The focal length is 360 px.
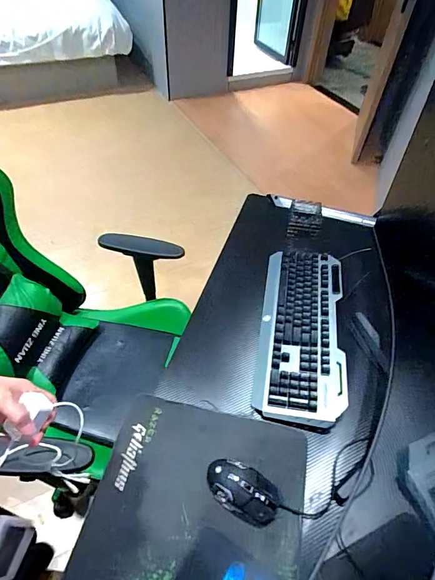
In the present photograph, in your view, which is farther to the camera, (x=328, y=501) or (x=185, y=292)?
(x=185, y=292)

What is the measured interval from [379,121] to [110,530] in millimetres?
2568

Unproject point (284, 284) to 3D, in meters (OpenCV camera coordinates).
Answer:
(0.162, -0.013, 0.873)

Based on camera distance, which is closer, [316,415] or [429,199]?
[316,415]

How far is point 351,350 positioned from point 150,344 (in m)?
0.594

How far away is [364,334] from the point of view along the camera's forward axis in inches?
32.34

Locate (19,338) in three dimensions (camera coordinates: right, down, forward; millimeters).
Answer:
(-504, 123, 913)

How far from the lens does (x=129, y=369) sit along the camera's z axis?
1.075m

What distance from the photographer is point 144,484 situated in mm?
611

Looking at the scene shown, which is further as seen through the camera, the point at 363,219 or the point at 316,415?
the point at 363,219

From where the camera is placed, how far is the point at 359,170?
246.0 centimetres

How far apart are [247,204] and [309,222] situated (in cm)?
22.9

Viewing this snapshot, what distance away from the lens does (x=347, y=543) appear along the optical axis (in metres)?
0.559

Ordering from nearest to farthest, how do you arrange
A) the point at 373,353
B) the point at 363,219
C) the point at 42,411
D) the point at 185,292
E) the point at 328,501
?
the point at 42,411, the point at 328,501, the point at 373,353, the point at 363,219, the point at 185,292

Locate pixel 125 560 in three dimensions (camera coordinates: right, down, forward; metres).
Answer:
(-0.138, 0.410, 0.543)

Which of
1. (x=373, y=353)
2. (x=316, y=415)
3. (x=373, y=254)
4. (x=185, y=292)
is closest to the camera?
(x=316, y=415)

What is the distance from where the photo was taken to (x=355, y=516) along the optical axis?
1.933ft

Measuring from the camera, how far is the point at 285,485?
2.021 ft

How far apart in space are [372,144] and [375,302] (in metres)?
1.928

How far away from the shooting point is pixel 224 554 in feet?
1.814

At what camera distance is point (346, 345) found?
2.707ft

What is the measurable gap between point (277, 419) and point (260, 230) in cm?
58.1

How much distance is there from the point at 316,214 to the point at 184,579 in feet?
2.887
